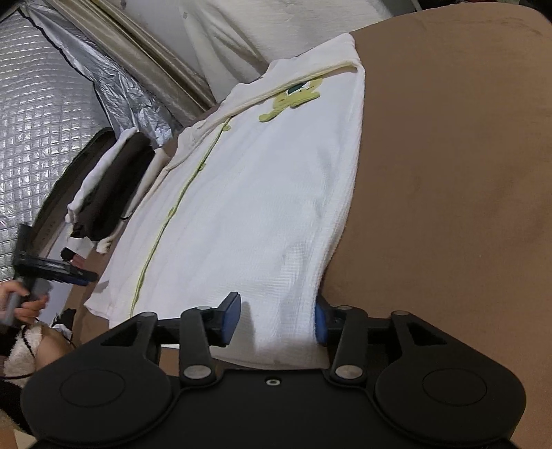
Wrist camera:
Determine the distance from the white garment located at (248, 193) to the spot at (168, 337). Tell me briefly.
~184 mm
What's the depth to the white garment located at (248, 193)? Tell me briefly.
Depth: 251 mm.
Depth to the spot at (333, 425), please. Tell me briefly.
41 mm.
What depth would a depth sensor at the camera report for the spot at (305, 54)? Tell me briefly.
I'd estimate 431 mm.
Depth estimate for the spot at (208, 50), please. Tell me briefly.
Its depth is about 881 mm.
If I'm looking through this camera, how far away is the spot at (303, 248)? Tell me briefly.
Close to 152 mm.
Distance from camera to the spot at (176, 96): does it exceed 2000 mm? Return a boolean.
false
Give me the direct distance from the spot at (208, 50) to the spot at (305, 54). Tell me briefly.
Approximately 731 mm.
